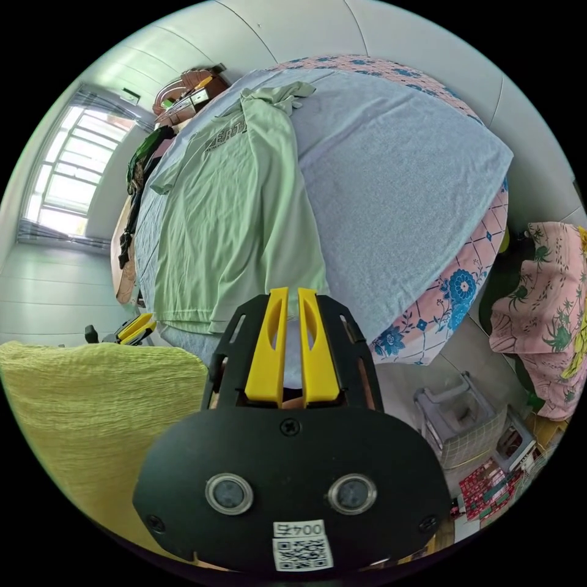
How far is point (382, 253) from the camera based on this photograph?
0.808 ft

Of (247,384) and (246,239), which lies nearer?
(247,384)

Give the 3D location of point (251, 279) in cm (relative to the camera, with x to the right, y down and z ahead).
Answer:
(-7.5, -3.4, 31.5)

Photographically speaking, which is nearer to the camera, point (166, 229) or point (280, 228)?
point (280, 228)

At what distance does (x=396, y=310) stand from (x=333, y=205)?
8.18 inches

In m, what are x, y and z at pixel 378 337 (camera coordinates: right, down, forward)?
(0.138, 0.064, 0.249)

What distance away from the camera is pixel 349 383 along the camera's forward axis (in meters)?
0.062

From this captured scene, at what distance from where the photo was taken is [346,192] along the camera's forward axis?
0.267 m

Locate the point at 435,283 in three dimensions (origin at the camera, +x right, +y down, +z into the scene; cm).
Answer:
(23.1, -2.3, 21.7)

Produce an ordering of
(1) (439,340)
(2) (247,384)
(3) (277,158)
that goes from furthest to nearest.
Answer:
(3) (277,158)
(1) (439,340)
(2) (247,384)

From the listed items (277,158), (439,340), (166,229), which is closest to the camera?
(439,340)

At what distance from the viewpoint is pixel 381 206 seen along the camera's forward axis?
9.67 inches

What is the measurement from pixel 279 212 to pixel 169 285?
1.189 feet

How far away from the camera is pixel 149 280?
0.457m

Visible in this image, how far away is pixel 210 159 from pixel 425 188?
1.894 feet

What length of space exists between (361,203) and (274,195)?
16.4 centimetres

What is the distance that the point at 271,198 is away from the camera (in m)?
0.303

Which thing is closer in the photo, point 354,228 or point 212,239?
point 354,228

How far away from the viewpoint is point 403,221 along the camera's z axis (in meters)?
0.233

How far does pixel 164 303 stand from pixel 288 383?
406mm

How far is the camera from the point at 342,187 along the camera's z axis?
10.58 inches

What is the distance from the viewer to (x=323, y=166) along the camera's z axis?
0.921 feet
